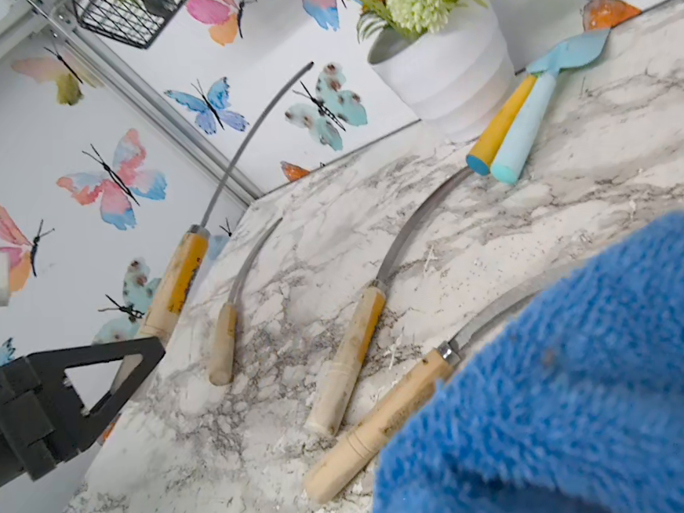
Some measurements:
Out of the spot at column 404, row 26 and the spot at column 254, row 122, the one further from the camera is the spot at column 254, row 122.
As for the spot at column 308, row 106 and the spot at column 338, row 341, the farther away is the spot at column 308, row 106.
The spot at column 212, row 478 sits 50 cm from the camera.
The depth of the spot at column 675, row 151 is 33 cm.
